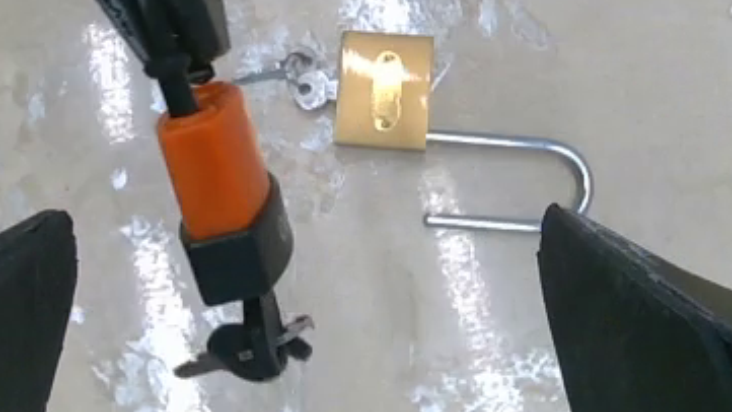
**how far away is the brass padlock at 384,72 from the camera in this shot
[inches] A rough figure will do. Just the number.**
15

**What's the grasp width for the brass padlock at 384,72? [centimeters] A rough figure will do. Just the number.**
4

